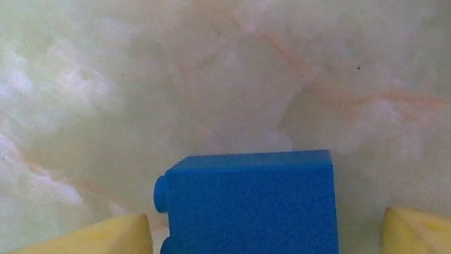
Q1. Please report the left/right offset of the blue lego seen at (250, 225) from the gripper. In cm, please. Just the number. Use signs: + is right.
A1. -0.4

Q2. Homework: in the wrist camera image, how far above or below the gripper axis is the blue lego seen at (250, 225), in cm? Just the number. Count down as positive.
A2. -0.8

